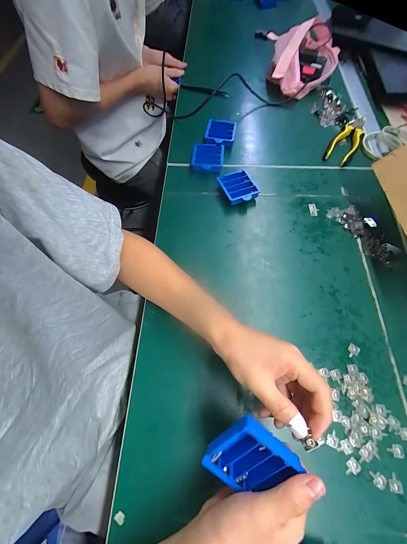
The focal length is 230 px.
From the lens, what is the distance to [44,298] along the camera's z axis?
0.245 meters

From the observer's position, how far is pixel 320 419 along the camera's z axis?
20.9 cm

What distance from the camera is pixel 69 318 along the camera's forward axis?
286 millimetres

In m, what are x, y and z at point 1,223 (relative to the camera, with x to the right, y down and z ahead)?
(-0.158, -0.038, 0.179)

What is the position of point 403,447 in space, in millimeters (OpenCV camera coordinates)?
(252, 221, 288)

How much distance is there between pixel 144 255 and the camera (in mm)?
333

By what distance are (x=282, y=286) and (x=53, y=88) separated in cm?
61.9

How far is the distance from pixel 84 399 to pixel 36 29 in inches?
26.31

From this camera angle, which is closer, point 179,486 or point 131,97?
point 179,486

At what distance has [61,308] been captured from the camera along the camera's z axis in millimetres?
267

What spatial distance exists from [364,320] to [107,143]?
80.2cm

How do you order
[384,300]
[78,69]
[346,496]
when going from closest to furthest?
[346,496]
[384,300]
[78,69]

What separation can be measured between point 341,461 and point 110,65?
34.39 inches

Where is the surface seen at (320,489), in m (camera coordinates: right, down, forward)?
(0.095, 0.176, 0.186)

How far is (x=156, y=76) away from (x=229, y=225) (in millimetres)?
491

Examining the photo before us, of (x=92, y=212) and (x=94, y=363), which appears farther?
(x=94, y=363)

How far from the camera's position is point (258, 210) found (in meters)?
0.449

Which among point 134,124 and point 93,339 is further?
point 134,124

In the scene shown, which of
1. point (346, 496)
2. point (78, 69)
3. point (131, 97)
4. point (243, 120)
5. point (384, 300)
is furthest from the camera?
point (131, 97)

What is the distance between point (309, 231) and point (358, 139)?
26.2 centimetres

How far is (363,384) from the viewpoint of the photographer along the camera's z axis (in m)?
0.317

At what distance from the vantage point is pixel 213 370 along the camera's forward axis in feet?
1.146

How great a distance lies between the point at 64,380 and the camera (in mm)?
330
